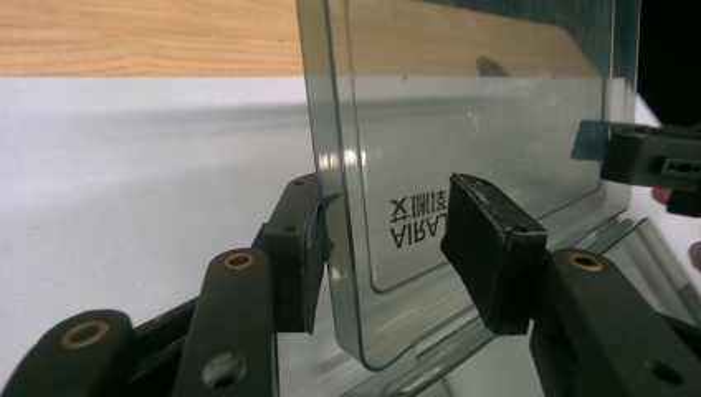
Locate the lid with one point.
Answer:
(462, 106)

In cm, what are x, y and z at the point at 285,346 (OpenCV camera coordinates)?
(-2.2, 4.9, 11.9)

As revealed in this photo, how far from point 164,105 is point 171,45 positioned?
0.055 meters

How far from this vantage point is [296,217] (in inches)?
3.20

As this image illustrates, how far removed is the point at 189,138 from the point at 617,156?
0.204 metres

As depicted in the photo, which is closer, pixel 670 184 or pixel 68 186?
pixel 68 186

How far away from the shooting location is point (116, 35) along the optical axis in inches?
6.33

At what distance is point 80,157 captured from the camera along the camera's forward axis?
0.114 meters

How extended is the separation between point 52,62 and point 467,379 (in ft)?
0.685

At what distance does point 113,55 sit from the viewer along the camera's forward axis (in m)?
0.156

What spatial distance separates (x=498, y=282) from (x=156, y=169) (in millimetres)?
113

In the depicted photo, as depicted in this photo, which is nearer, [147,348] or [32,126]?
[147,348]

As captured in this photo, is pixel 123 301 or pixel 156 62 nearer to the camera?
pixel 123 301

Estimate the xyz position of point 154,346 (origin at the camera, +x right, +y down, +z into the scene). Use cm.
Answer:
(-3.4, 2.6, 6.2)

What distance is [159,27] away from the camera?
0.173m

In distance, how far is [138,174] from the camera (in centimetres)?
12.0

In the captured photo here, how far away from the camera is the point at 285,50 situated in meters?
0.209

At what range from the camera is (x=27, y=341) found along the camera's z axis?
90 mm
